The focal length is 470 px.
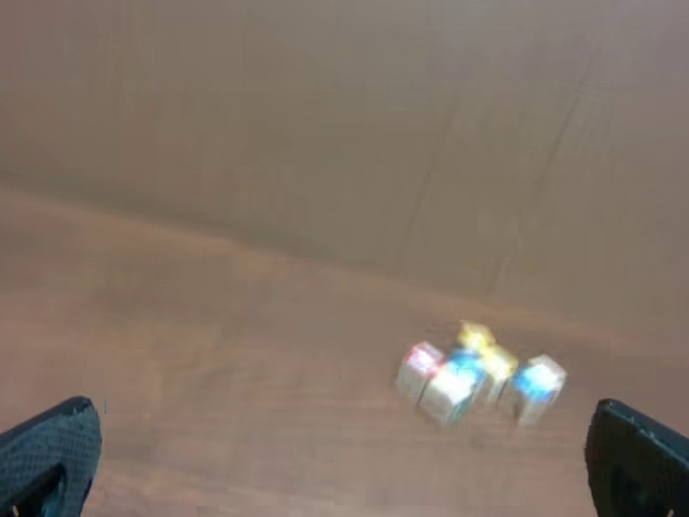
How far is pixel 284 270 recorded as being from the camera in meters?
0.58

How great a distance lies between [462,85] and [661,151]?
28.1cm

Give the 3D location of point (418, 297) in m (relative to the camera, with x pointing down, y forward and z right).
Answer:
(0.052, 0.612, 0.096)

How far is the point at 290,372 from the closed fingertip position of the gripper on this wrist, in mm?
323

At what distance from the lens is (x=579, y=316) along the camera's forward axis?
2.318 ft

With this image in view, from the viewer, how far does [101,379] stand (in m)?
0.34

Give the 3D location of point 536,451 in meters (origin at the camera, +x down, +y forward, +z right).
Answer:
(0.166, 0.401, 0.165)

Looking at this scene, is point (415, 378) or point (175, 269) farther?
point (175, 269)

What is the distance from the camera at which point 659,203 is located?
63.7cm

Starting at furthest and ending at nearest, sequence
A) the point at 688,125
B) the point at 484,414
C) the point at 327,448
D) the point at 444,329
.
the point at 688,125 → the point at 444,329 → the point at 484,414 → the point at 327,448

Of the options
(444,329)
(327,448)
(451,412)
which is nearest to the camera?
(327,448)

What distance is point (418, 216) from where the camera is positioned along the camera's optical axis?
0.63 metres

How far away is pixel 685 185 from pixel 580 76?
22.0 centimetres

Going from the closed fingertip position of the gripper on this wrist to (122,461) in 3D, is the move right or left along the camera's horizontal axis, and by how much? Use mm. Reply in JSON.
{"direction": "left", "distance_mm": 136}

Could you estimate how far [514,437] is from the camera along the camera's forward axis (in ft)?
1.35

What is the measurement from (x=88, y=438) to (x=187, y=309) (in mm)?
374

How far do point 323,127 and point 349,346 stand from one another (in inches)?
10.92

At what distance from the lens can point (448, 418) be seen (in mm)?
400

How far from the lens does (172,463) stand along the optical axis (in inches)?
11.59

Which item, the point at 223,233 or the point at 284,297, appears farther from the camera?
the point at 223,233

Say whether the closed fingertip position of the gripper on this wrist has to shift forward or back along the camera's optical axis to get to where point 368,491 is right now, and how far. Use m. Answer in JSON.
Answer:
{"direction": "forward", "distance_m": 0.222}

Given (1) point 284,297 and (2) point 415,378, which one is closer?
(2) point 415,378

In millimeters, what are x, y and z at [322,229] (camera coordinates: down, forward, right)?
(-40, 633, -30)

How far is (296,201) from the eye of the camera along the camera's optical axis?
2.027ft

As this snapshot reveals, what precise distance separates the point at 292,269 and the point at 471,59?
33.3 cm

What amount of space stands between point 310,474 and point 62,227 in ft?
1.34

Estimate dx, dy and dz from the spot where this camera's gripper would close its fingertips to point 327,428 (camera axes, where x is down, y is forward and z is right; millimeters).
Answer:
(98, 265, -10)
